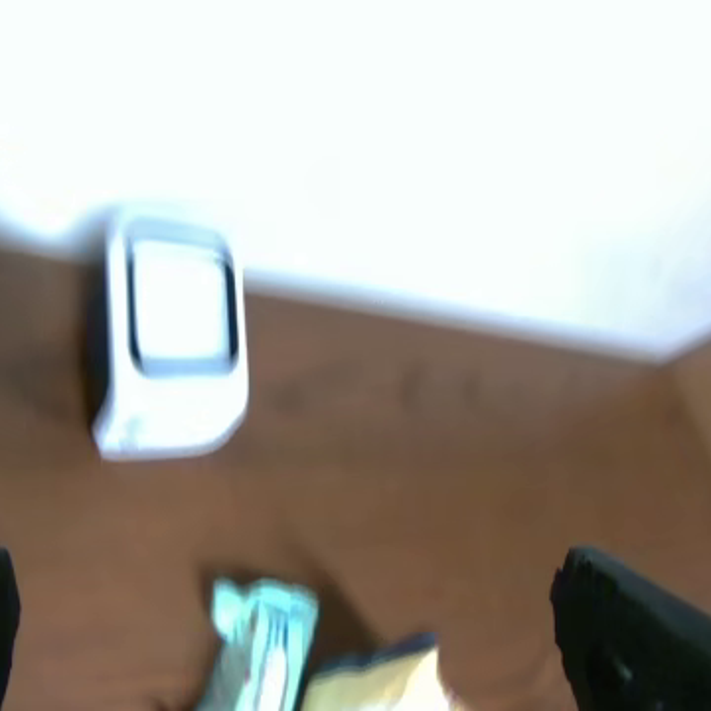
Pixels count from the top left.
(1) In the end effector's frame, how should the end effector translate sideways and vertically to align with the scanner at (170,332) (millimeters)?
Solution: 60 millimeters to the left and 69 millimeters down
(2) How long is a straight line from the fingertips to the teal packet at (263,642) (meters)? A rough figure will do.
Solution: approximately 0.27 meters
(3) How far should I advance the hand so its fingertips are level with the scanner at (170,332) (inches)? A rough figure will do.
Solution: approximately 10 inches
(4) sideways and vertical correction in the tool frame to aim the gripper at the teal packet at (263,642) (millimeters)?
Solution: 9 millimeters to the left and 212 millimeters down
